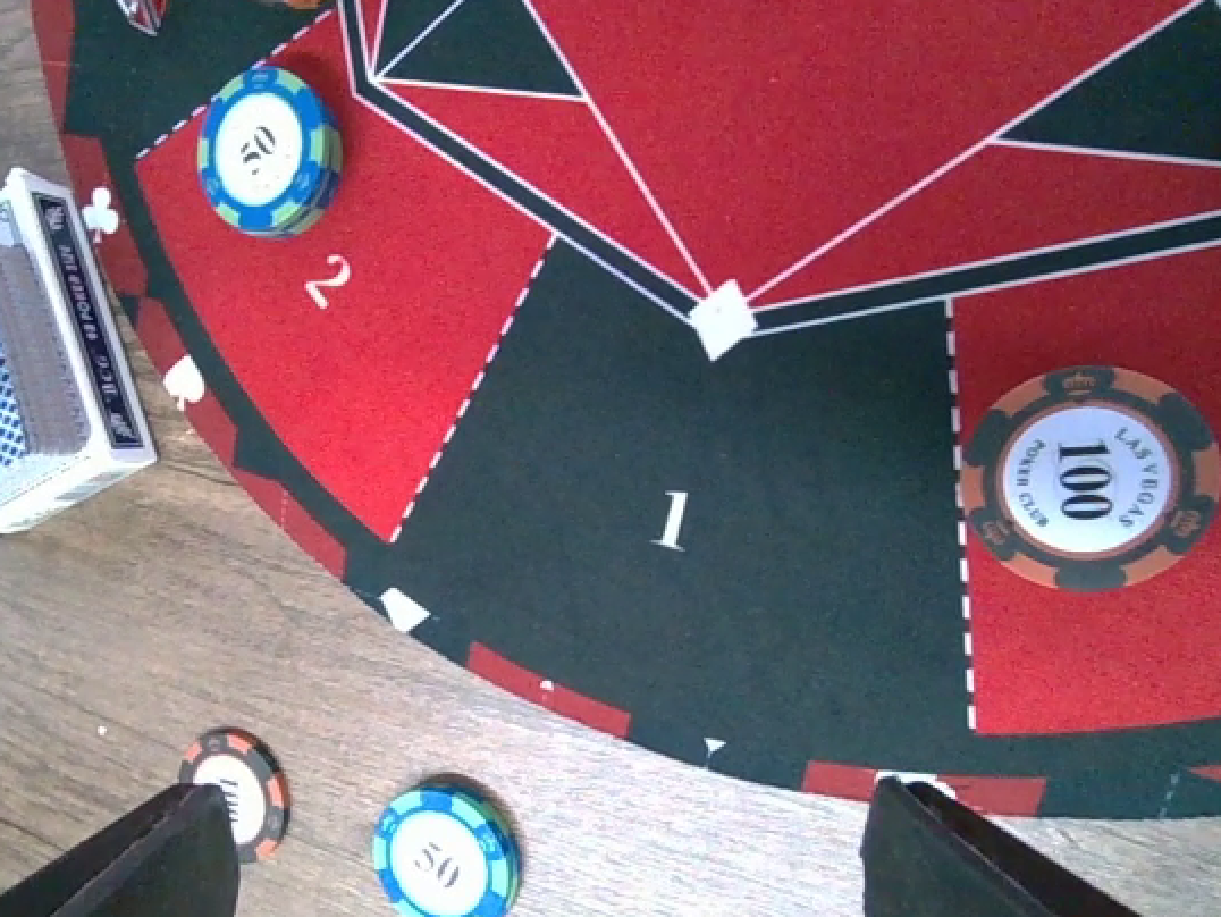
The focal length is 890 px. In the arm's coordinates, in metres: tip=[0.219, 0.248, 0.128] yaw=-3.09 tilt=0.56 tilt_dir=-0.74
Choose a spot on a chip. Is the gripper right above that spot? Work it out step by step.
Chip: pixel (1095, 470)
Where the gripper would land: (749, 646)
Offset right in the image: about 0.062 m
Offset up in the image: about 0.040 m
Image right, in the arm's axes = (cos(yaw), sin(yaw)) = (cos(-3.09), sin(-3.09)) = (-0.999, -0.052)
Image up, in the arm's axes = (-sin(yaw), cos(yaw)) = (0.052, -0.999)
Move = offset right * image right + offset up * image up = 0.062 * (-0.999, -0.052) + 0.040 * (0.052, -0.999) = (-0.060, -0.043) m
New position = tip + move = (0.219, 0.248) + (-0.060, -0.043) = (0.159, 0.205) m
Distance to move = sqrt((-0.060)^2 + (-0.043)^2) = 0.074 m
Lined up (within 0.02 m)? 0.074 >= 0.02, so no
